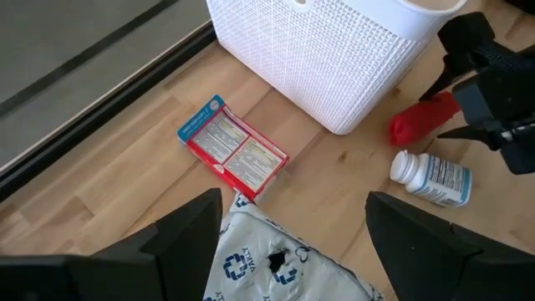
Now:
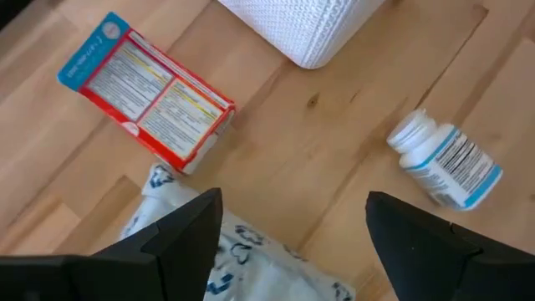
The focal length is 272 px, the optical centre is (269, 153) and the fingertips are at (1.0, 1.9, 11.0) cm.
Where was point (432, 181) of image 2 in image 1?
[434, 194]
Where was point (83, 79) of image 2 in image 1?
[191, 134]
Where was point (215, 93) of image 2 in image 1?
[276, 147]
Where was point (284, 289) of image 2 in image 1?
[334, 284]
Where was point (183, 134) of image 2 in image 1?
[255, 174]
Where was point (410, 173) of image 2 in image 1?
[416, 194]
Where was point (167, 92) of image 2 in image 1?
[244, 145]
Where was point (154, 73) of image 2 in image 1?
[235, 133]
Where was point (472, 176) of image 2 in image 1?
[455, 180]
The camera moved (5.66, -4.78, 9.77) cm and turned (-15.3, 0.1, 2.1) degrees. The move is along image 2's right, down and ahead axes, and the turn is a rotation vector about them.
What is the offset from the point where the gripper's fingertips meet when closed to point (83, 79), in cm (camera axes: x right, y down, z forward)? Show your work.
Same point in image 1: (191, 134)
Lens distortion: small
With the camera's turn undone = (191, 134) rotated by (15.3, -0.1, -2.1) degrees = (184, 61)
Parallax in x = 184 - 83 = 101 px
Pixels from centre = 184 - 269 = -85 px
Depth = (focal length * move right - pixels from centre * move ahead) / parallax = (272 * 5.66 - (-85) * 9.77) / 101 = (1539.52 - (-830.45)) / 101 = 2369.97 / 101 = 23.5 cm
Right of the camera ~ -16.4 cm
Down from the camera ~ -6.5 cm
From the fingertips = (right, down, depth) - fingertips = (-16.4, -6.5, 23.5) - (1.0, 1.9, 11.0) = (-17.4, -8.4, 12.5) cm
Would the fingertips close on that exact spot? no
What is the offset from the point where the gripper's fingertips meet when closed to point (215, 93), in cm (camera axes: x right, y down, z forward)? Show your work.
Same point in image 1: (276, 147)
Lens distortion: small
With the camera's turn undone = (276, 147) rotated by (15.3, -0.1, -2.1) degrees = (274, 72)
Parallax in x = 274 - 215 = 59 px
Pixels from centre = 274 - 269 = 5 px
Depth = (focal length * move right - pixels from centre * move ahead) / parallax = (272 * 5.66 - 5 * 9.77) / 59 = (1539.52 - 48.85) / 59 = 1490.67 / 59 = 25.3 cm
Right of the camera = (x - centre x) * depth / focal length = (215 - 269) * 25.3 / 272 = -5.0 cm
Down from the camera = (y - centre y) * depth / focal length = (93 - 153) * 25.3 / 272 = -5.6 cm
From the fingertips = (right, down, depth) - fingertips = (-5.0, -5.6, 25.3) - (1.0, 1.9, 11.0) = (-6.0, -7.5, 14.3) cm
Would the fingertips close on that exact spot? no
